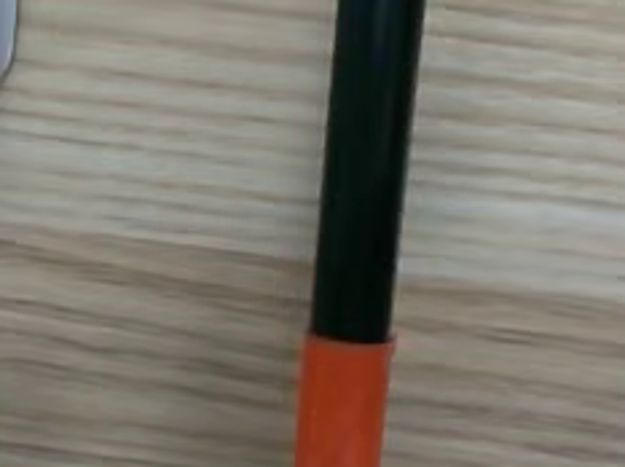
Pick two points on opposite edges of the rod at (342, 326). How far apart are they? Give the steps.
Actual span: about 1.1 cm
Edge pixels: (309, 323), (389, 331)
Span in pixels = sqrt((389 - 309)^2 + (331 - 323)^2) = 80 px
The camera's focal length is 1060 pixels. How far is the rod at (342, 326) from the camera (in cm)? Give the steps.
Depth = focal length * actual span / span in pixels = 1060 * 1.1 / 80 = 14.6 cm
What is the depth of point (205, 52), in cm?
15.7
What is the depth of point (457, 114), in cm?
16.1
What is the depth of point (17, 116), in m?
0.159
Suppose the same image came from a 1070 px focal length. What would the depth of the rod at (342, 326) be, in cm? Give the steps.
Depth = focal length * actual span / span in pixels = 1070 * 1.1 / 80 = 14.7 cm
